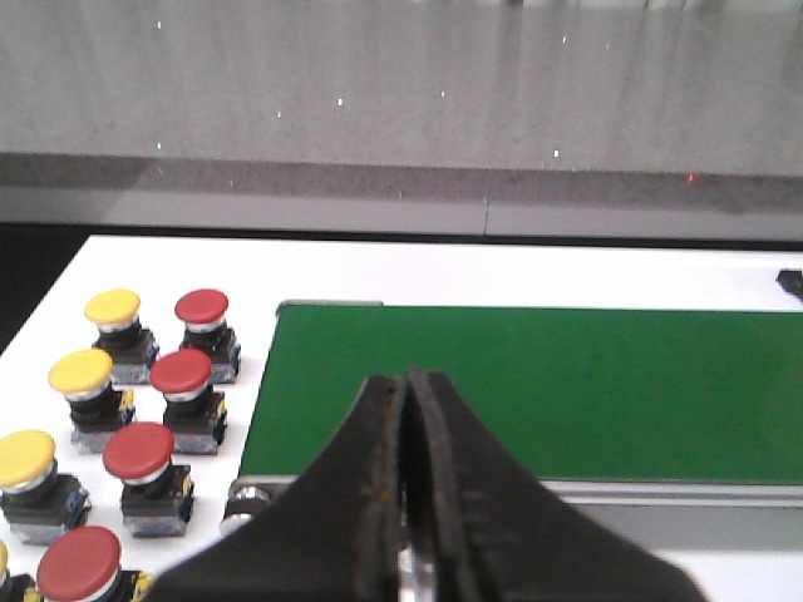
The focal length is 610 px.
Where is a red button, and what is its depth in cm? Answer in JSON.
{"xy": [138, 450], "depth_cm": 34.8}
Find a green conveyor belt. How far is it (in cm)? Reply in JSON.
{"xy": [592, 394], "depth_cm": 39.5}
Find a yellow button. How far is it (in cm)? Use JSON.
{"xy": [26, 450], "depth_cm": 34.7}
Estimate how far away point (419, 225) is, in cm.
64.0
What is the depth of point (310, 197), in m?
0.617
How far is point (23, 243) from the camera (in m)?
0.663
